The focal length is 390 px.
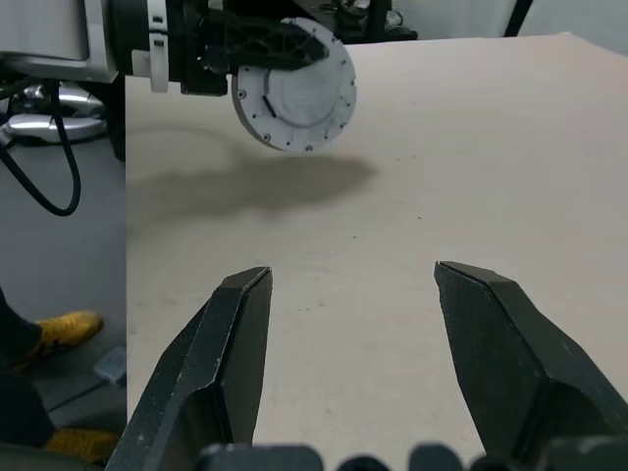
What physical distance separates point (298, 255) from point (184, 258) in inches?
2.79

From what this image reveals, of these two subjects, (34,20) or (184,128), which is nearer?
(34,20)

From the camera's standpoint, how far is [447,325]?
9.6 cm

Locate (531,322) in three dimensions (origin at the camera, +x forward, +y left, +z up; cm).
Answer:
(6.8, -3.9, -1.4)

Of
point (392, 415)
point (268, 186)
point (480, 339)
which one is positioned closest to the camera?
point (480, 339)

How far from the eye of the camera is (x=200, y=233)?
25.6 cm

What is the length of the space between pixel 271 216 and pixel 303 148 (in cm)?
5.4

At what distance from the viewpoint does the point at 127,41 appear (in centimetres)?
22.0

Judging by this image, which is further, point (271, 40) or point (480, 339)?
point (271, 40)

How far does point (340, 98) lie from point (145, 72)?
0.129 metres

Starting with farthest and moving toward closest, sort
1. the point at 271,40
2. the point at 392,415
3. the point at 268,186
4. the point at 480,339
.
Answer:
the point at 268,186
the point at 271,40
the point at 392,415
the point at 480,339

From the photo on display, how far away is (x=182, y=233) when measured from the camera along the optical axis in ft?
0.837

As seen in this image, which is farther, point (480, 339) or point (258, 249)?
point (258, 249)

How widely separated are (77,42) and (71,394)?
2.890 ft

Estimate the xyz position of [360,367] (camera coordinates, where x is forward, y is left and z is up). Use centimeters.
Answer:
(19.2, -2.4, -6.2)

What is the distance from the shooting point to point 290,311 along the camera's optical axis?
0.214m

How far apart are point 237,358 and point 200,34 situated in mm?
219

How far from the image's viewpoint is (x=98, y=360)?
0.910 metres

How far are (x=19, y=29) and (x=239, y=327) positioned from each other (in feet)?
0.764

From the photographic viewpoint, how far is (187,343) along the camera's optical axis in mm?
67

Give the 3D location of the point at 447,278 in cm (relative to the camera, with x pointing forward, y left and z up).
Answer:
(9.5, -3.3, -0.9)

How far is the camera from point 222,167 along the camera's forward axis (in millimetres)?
310

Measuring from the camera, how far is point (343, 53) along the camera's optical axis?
0.866 ft
